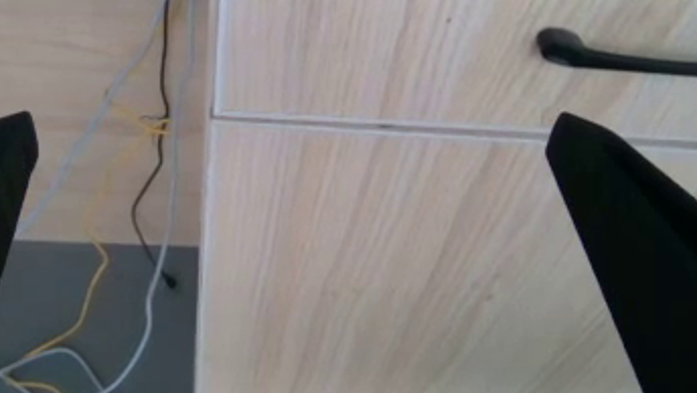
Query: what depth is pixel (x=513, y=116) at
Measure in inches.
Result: 13.2 in
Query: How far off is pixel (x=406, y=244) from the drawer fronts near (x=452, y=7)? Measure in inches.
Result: 6.4 in
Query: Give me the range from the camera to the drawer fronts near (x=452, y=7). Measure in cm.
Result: 28.2 cm
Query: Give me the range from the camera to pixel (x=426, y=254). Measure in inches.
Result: 16.3 in
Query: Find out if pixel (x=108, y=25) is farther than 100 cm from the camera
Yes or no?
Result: no
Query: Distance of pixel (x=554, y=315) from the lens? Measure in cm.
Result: 47.8 cm
